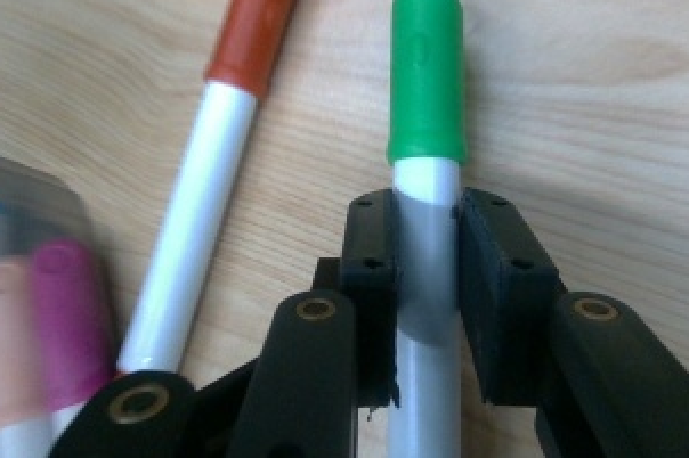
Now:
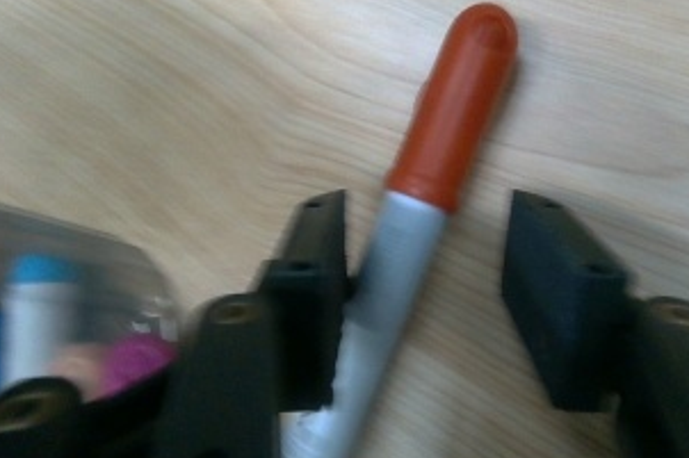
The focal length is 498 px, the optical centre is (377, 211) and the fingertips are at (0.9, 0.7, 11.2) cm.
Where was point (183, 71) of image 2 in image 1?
[81, 34]
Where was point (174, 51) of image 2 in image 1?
[72, 19]
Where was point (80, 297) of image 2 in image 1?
[9, 225]
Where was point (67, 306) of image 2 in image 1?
out of view
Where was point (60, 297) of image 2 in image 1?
out of view
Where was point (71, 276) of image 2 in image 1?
[0, 209]
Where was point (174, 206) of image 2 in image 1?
[84, 142]
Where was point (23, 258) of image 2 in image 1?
out of view
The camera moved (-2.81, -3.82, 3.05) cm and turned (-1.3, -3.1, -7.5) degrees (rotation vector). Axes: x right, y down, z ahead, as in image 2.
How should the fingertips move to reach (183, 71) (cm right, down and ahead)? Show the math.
Match in image 1: (81, 34)
Lens distortion: small
Corrected for the turn = (81, 34) rotated by (1.3, 3.1, 7.5) degrees = (139, -8)
Disparity in y = -8 - 71 = -79 px
Pixels from centre = -8 - 211 = -219 px
Depth = (focal length · move down - pixels from centre · move ahead) / disparity = (498 · (-3.82) - (-219) · 3.05) / (-79) = (-1902.36 - (-667.95)) / (-79) = -1234.41 / (-79) = 15.6 cm
Right of the camera = (x - centre x) · depth / focal length = (183 - 377) · 15.6 / 498 = -6.1 cm
Down from the camera = (y - centre y) · depth / focal length = (71 - 211) · 15.6 / 498 = -4.4 cm
Offset = (right, down, depth) - fingertips = (-6.1, -4.4, 15.6) - (0.9, 0.7, 11.2) = (-7.0, -5.1, 4.4) cm
Between the fingers? no
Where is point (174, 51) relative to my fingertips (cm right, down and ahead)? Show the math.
Match in image 1: (72, 19)
Lens distortion: small
Corrected for the turn = (72, 19) rotated by (1.3, 3.1, 7.5) degrees = (133, -24)
Disparity in y = -24 - 51 = -75 px
Pixels from centre = -24 - 211 = -235 px
Depth = (focal length · move down - pixels from centre · move ahead) / disparity = (498 · (-3.82) - (-235) · 3.05) / (-75) = (-1902.36 - (-716.75)) / (-75) = -1185.61 / (-75) = 15.8 cm
Right of the camera = (x - centre x) · depth / focal length = (174 - 377) · 15.8 / 498 = -6.4 cm
Down from the camera = (y - centre y) · depth / focal length = (51 - 211) · 15.8 / 498 = -5.1 cm
Offset = (right, down, depth) - fingertips = (-6.4, -5.1, 15.8) - (0.9, 0.7, 11.2) = (-7.3, -5.8, 4.6) cm
Between the fingers? no
